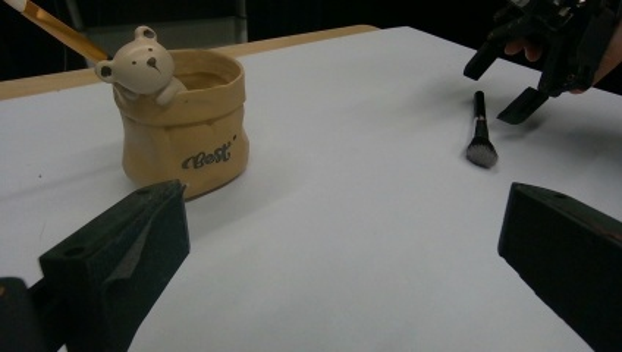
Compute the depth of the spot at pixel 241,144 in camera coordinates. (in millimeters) 226 millimeters
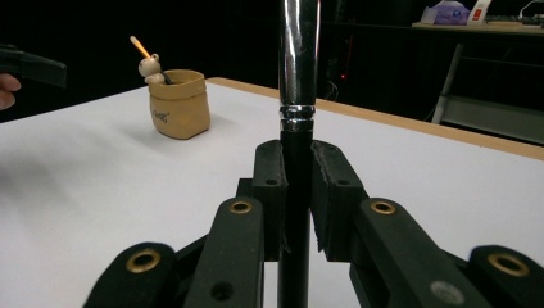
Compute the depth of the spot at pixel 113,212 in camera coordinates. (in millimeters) 252 millimeters
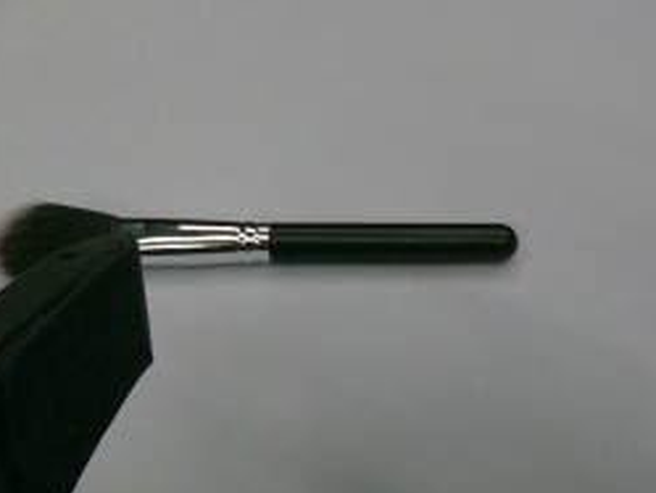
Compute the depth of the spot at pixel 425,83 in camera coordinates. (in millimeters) 240 millimeters
